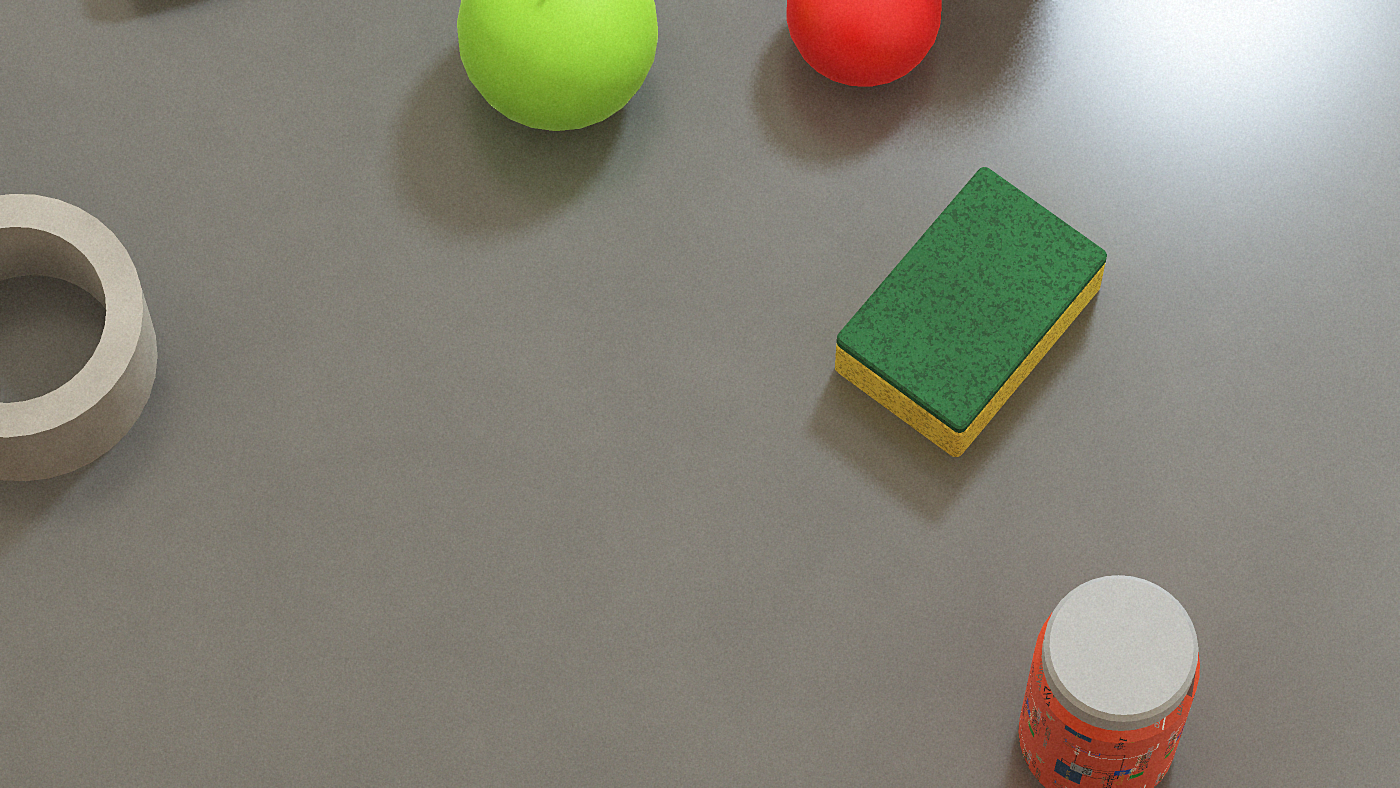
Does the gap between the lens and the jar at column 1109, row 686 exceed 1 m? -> yes
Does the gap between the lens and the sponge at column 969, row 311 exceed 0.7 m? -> yes
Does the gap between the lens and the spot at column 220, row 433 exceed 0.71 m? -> yes
